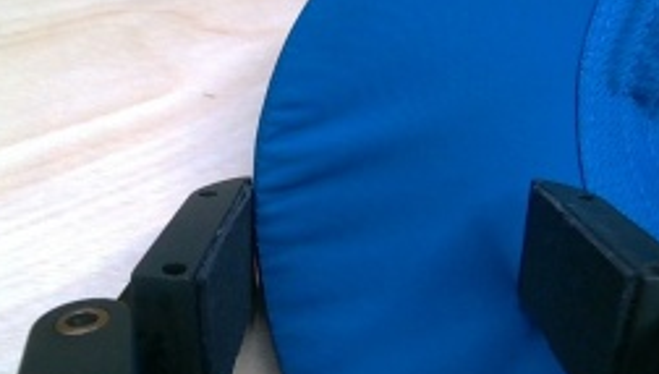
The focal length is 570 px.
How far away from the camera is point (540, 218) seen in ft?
0.304

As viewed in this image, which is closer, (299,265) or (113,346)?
(113,346)

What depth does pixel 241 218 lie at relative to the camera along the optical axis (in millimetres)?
93

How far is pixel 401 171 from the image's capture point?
0.343ft

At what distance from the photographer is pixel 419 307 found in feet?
0.318

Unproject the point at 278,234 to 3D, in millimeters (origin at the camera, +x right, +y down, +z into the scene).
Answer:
(-9, 8, 100)

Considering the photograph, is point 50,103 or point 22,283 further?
point 50,103

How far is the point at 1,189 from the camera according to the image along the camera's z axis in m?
0.118

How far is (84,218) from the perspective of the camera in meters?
0.116

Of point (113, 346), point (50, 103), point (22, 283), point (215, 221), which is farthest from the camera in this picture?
point (50, 103)

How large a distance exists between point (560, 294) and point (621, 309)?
0.054 feet

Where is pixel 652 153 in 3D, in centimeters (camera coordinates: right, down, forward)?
(7.3, -0.8, 12.5)

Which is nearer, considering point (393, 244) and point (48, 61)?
point (393, 244)

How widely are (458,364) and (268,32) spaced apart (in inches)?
3.59

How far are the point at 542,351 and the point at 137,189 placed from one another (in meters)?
0.085

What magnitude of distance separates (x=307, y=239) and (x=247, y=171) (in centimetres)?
2.9

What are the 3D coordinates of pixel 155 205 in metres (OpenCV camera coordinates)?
(-0.035, 0.004, 0.118)

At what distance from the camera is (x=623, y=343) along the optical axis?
0.226ft

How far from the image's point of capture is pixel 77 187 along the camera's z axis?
0.390ft

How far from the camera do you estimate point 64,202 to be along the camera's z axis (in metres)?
0.117

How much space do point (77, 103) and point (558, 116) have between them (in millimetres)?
105

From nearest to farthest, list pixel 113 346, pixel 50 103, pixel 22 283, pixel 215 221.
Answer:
1. pixel 113 346
2. pixel 215 221
3. pixel 22 283
4. pixel 50 103

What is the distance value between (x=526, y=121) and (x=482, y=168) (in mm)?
18
